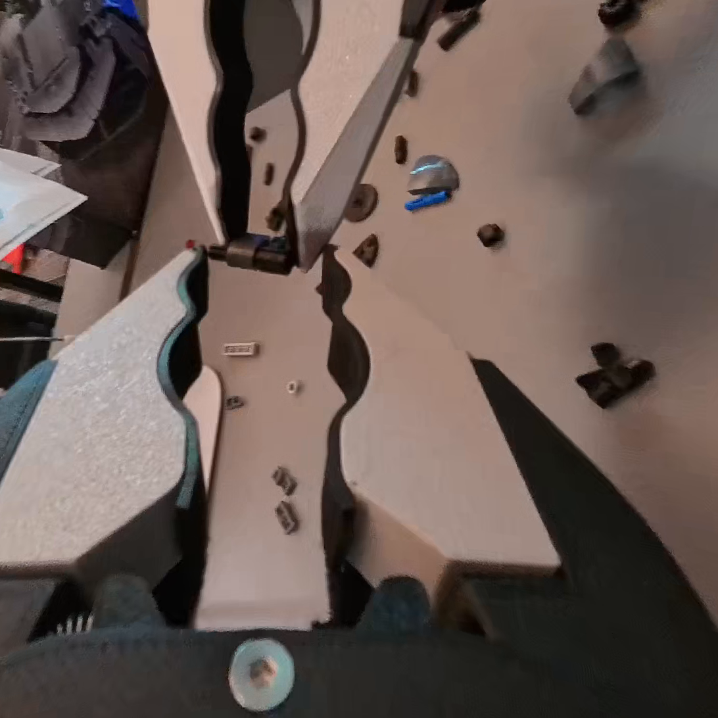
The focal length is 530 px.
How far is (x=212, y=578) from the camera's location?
1.059 feet

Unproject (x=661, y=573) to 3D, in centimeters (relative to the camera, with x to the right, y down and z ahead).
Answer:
(3.3, 2.4, 7.1)

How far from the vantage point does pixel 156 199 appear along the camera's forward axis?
481 millimetres

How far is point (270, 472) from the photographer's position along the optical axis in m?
0.311

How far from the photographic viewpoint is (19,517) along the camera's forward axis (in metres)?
0.063

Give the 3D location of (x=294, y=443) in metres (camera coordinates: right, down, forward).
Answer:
(-0.042, 0.046, 0.304)

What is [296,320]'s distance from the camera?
32.5cm

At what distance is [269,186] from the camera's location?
371 mm

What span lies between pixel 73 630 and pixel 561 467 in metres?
0.067

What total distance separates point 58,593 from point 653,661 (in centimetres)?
6.3

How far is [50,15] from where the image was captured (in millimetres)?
416

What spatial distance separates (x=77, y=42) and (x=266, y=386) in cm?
39.7

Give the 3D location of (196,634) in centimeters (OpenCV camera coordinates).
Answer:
(-1.7, 2.7, 5.3)

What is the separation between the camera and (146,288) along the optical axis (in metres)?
0.105

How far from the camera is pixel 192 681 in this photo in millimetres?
50
